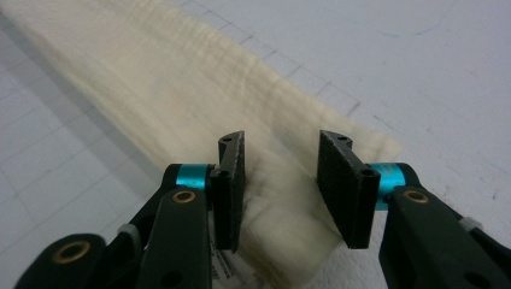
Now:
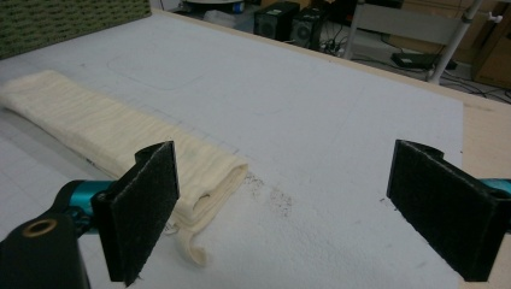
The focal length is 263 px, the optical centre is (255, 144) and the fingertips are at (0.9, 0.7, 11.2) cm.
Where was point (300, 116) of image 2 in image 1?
[469, 46]
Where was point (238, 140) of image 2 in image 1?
[356, 83]
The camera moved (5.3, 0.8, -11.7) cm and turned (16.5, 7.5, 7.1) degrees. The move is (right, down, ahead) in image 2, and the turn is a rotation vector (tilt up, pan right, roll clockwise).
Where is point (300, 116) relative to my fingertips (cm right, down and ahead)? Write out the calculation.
Same point in image 1: (469, 46)
Lens distortion: small
Without the rotation = (469, 46) rotated by (-16.5, -7.5, -7.1) degrees = (398, 111)
Parallax in x = 398 - 300 = 98 px
Pixels from centre = 398 - 255 = 143 px
Depth = (focal length · move right - pixels from centre · move ahead) / parallax = (263 · 5.3 - 143 · (-11.7)) / 98 = (1393.9 - (-1673.1)) / 98 = 3067 / 98 = 31.3 cm
Right of the camera = (x - centre x) · depth / focal length = (300 - 255) · 31.3 / 263 = 5.4 cm
Down from the camera = (y - centre y) · depth / focal length = (116 - 144) · 31.3 / 263 = -3.3 cm
From the fingertips = (right, down, depth) - fingertips = (5.4, -3.3, 31.3) - (0.9, 0.7, 11.2) = (4.5, -4.0, 20.1) cm
If I closed now, would that point be between the fingertips? no
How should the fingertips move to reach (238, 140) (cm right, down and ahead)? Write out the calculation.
Same point in image 1: (356, 83)
Lens distortion: small
Without the rotation = (356, 83) rotated by (-16.5, -7.5, -7.1) degrees = (313, 151)
Parallax in x = 313 - 238 = 75 px
Pixels from centre = 313 - 255 = 58 px
Depth = (focal length · move right - pixels from centre · move ahead) / parallax = (263 · 5.3 - 58 · (-11.7)) / 75 = (1393.9 - (-678.6)) / 75 = 2072.5 / 75 = 27.6 cm
Right of the camera = (x - centre x) · depth / focal length = (238 - 255) · 27.6 / 263 = -1.8 cm
Down from the camera = (y - centre y) · depth / focal length = (140 - 144) · 27.6 / 263 = -0.4 cm
From the fingertips = (right, down, depth) - fingertips = (-1.8, -0.4, 27.6) - (0.9, 0.7, 11.2) = (-2.7, -1.1, 16.4) cm
If I closed now, would that point be between the fingertips? no
